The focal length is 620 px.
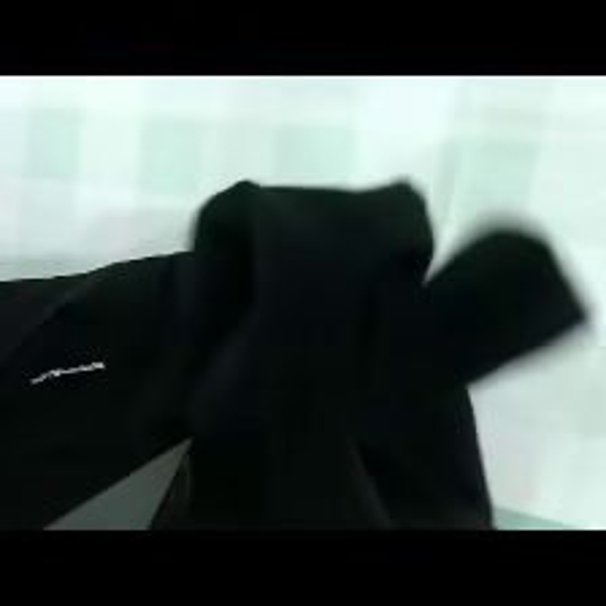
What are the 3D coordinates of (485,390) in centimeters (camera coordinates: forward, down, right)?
(28.1, 2.5, 10.1)

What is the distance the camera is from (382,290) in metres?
0.286

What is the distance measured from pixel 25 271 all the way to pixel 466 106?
10.50 inches

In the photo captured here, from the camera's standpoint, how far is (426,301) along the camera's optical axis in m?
0.284

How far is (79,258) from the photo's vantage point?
0.365 m

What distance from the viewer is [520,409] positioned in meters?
0.277

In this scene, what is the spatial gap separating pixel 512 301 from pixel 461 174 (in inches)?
2.37

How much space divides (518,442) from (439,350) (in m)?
0.054

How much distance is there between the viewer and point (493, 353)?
10.87 inches

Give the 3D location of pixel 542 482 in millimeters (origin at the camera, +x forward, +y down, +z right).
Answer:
(278, 65, 125)

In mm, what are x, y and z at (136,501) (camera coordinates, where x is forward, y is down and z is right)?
(144, 39, -29)

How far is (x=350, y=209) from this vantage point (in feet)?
0.946

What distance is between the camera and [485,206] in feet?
0.891

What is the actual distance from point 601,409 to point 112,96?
29.1cm

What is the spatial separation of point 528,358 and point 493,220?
0.205 feet

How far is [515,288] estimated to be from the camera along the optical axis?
10.59 inches

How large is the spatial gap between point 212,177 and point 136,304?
7.7cm

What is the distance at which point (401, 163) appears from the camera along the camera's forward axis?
0.283m
